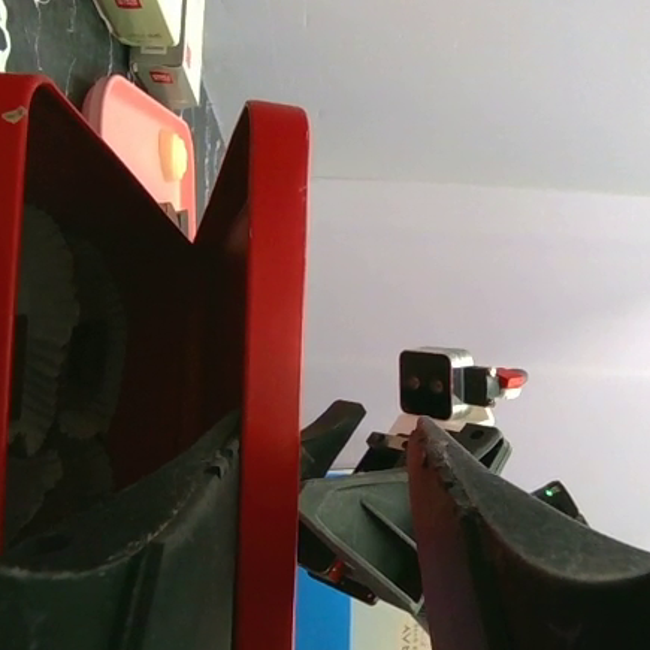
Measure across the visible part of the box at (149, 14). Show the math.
True size: about 4.2 cm
Edge pixels: (100, 14), (181, 14)
Size in the image = 181 - 100 = 81 px
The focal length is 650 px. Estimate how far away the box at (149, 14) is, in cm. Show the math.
Distance from the camera = focal length * true size / size in the image = 650 * 4.2 / 81 = 33.7 cm
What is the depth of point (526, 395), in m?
0.832
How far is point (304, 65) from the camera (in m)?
0.603
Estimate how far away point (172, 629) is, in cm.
7.6
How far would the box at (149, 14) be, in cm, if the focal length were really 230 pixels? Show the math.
Distance from the camera = focal length * true size / size in the image = 230 * 4.2 / 81 = 11.9 cm
